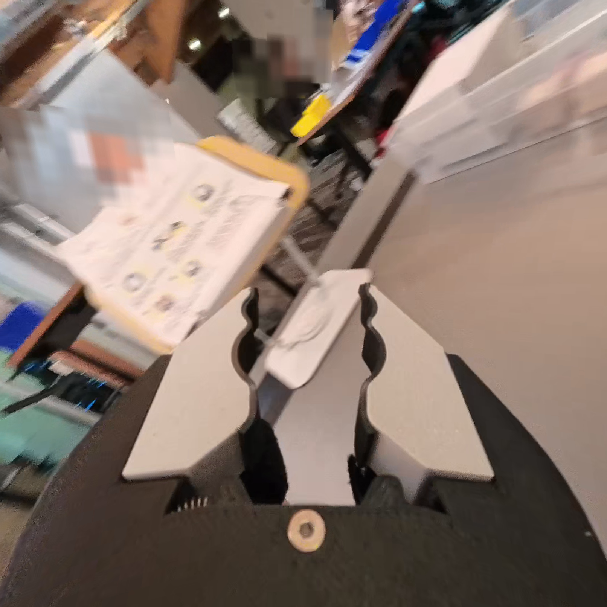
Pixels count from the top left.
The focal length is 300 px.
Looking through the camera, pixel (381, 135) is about 105 inches away.
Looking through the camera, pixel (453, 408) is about 3 inches away.
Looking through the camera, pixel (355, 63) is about 97 inches away.
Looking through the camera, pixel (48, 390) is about 79 inches away.
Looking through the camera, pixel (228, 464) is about 3 inches away.
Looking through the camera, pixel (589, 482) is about 7 inches away.
